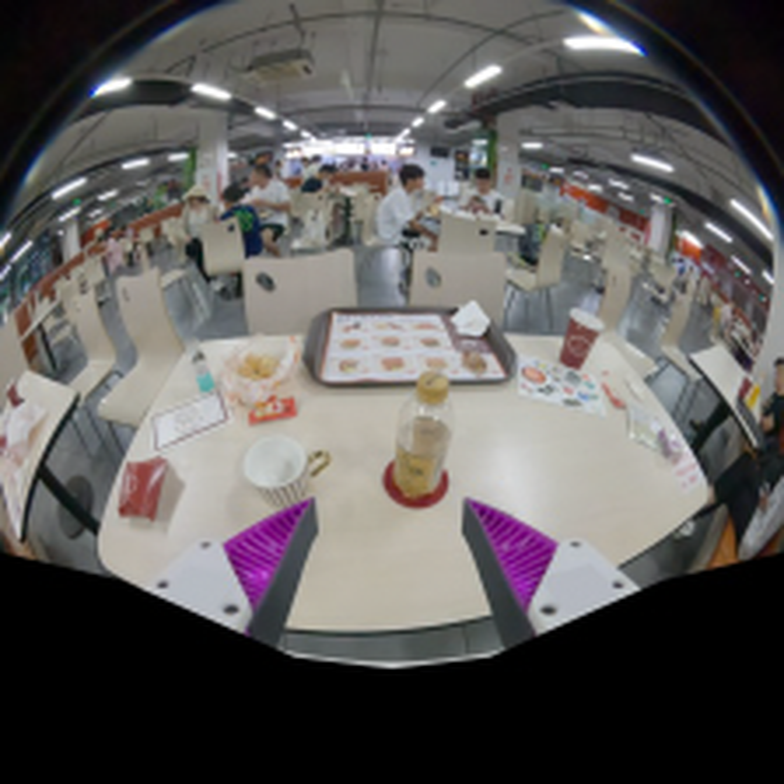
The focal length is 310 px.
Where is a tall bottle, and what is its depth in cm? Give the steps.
Location: (425, 421)
Endpoints: (401, 432), (449, 440)
Size in pixels = √((449 − 401)² + (440 − 432)²) = 49 px
Actual size ≈ 5.0 cm
Distance = focal length × actual size ÷ size in pixels = 310 × 5.0 ÷ 49 = 31.6 cm
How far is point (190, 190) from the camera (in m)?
1.99
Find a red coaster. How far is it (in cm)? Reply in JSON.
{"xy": [425, 502], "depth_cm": 37.8}
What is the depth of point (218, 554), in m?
0.08
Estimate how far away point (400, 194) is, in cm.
202.6
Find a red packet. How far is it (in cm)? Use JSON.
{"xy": [274, 411], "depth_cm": 48.2}
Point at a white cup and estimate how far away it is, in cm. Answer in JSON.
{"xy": [278, 467], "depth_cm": 38.7}
